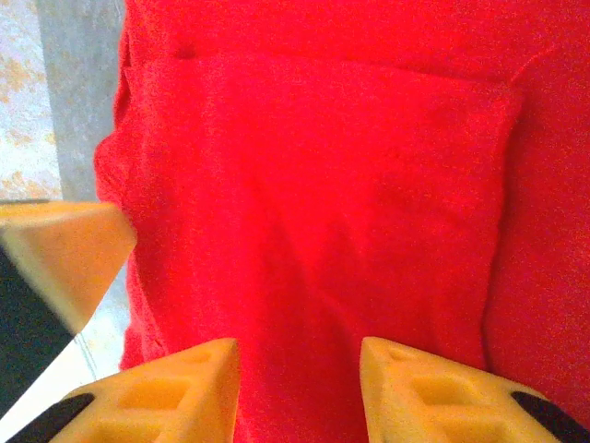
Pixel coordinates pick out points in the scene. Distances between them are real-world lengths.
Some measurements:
The straight-line distance between the spot at pixel [285, 53] and the spot at pixel [336, 376] is 8.8 cm.
The straight-line distance between the spot at pixel [195, 25] and the spot at pixel [102, 425] is 12.1 cm.
The straight-line distance between the spot at pixel [41, 415] and the spot at pixel [242, 19] is 10.7 cm.
In this photo, of the spot at pixel [195, 25] and the spot at pixel [262, 220], the one closer to the camera is the spot at pixel [262, 220].
